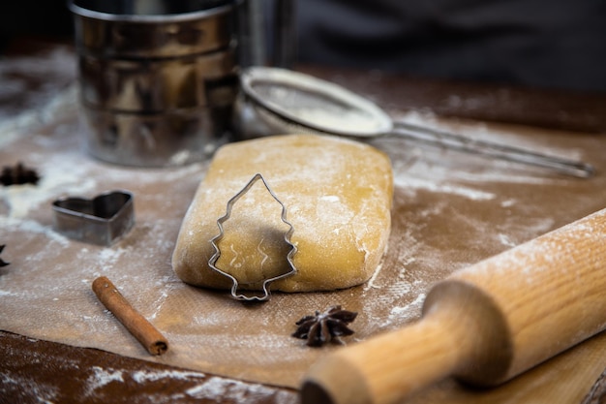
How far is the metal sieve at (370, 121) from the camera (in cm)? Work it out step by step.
Opposite edges: (240, 78), (586, 177)
True size parallel to the image plane ≈ 25.7 cm
Size in pixels = √((586 - 240)² + (177 - 78)²) = 360 px
Focal length ≈ 1340 px
Distance = focal length × true size / size in pixels = 1340 × 25.7 / 360 = 95.7 cm
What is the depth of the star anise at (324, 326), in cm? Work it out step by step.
Opposite edges: (291, 335), (356, 317)
True size parallel to the image plane ≈ 3.6 cm
Size in pixels = √((356 - 291)² + (335 - 317)²) = 67 px
Distance = focal length × true size / size in pixels = 1340 × 3.6 / 67 = 72.0 cm
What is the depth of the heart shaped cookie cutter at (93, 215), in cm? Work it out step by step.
Opposite edges: (55, 226), (134, 215)
True size parallel to the image plane ≈ 4.9 cm
Size in pixels = √((134 - 55)² + (226 - 215)²) = 80 px
Distance = focal length × true size / size in pixels = 1340 × 4.9 / 80 = 82.1 cm
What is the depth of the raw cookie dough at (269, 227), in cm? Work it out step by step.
Opposite edges: (180, 226), (391, 224)
True size parallel to the image plane ≈ 12.1 cm
Size in pixels = √((391 - 180)² + (226 - 224)²) = 211 px
Distance = focal length × true size / size in pixels = 1340 × 12.1 / 211 = 76.8 cm
